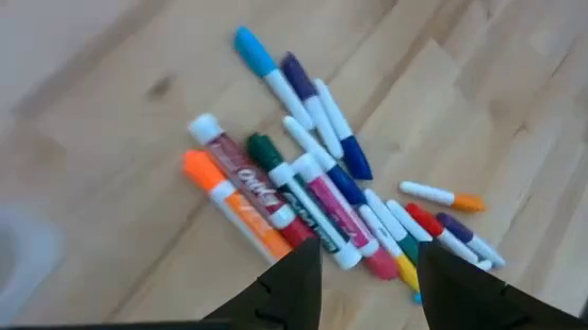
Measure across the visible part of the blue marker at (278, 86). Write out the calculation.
Actual size: about 8.2 cm
Edge pixels: (237, 31), (309, 128)
Apparent size = sqrt((309 - 237)^2 + (128 - 31)^2) = 121 px
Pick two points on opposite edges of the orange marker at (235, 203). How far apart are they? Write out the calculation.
Actual size: about 1.7 cm
Edge pixels: (224, 214), (243, 197)
Apparent size = sqrt((243 - 224)^2 + (214 - 197)^2) = 25 px
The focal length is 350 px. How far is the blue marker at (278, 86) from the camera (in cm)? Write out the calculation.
Distance from the camera = focal length * actual size / apparent size = 350 * 8.2 / 121 = 23.7 cm
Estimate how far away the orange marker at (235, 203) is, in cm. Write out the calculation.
Distance from the camera = focal length * actual size / apparent size = 350 * 1.7 / 25 = 23.8 cm
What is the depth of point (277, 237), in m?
0.231
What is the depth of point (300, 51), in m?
0.260
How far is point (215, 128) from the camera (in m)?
0.224
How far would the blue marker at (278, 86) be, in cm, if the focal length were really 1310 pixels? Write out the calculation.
Distance from the camera = focal length * actual size / apparent size = 1310 * 8.2 / 121 = 88.8 cm
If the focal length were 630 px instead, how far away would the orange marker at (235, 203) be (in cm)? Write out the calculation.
Distance from the camera = focal length * actual size / apparent size = 630 * 1.7 / 25 = 42.8 cm
